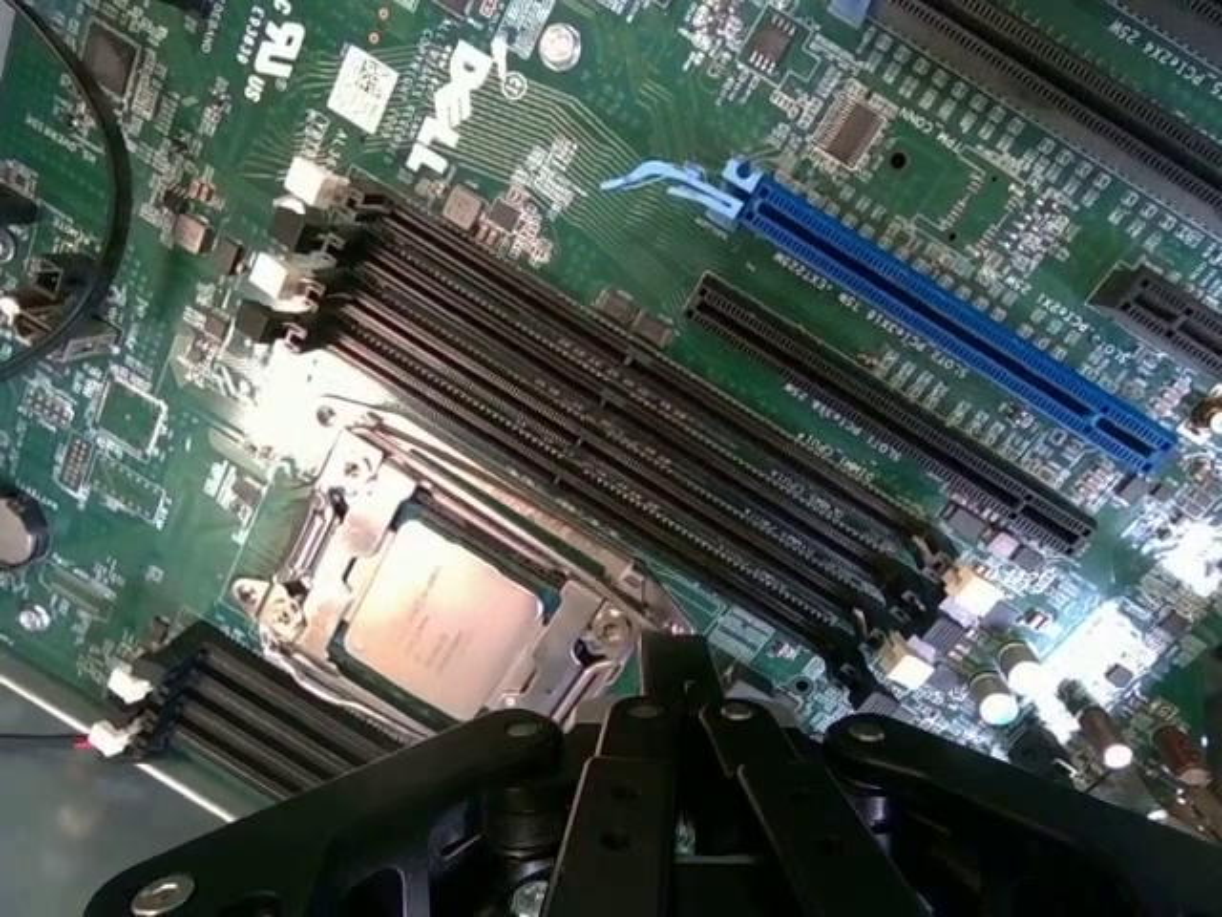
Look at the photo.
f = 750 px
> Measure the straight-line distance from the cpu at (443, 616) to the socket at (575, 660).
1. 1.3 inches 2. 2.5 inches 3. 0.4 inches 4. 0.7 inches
1
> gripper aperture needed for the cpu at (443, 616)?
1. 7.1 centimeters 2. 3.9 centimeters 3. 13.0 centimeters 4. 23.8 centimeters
2
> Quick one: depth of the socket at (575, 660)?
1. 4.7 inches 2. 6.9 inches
2
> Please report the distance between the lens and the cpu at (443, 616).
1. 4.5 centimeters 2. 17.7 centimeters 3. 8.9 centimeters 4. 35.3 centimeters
2
